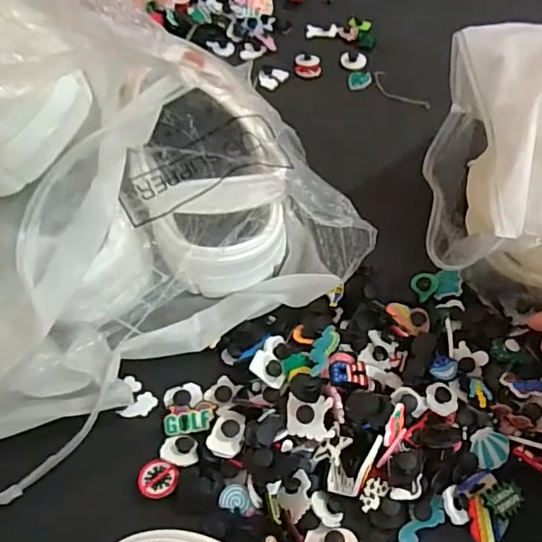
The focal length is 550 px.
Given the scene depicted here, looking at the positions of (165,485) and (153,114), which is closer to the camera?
(165,485)

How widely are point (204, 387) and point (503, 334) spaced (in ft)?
0.715

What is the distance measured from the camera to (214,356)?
1.297 feet

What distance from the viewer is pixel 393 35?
0.625 m

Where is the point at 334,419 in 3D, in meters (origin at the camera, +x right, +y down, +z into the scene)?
(0.042, 0.097, 0.342)

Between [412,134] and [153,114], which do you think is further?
[412,134]

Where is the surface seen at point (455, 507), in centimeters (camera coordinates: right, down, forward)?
(11.3, 14.6, 31.1)

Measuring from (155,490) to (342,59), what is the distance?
0.466 meters

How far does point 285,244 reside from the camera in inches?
16.74

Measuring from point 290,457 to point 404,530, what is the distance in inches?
3.28

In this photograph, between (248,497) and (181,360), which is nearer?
(248,497)

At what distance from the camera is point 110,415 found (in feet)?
1.211

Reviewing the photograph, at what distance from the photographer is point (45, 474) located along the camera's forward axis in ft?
1.141

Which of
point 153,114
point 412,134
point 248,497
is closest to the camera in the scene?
point 248,497

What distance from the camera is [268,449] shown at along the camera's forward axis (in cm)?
33.0

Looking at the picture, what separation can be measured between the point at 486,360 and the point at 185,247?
21.8cm

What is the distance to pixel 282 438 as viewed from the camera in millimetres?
340

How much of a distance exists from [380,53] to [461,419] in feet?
1.365

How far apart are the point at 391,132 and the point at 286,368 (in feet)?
0.949

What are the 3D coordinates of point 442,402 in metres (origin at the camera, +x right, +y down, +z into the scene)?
(0.114, 0.089, 0.345)

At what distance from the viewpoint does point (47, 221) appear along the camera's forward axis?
0.357 metres

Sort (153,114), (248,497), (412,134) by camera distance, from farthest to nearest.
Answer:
(412,134) → (153,114) → (248,497)

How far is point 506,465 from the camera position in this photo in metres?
0.325
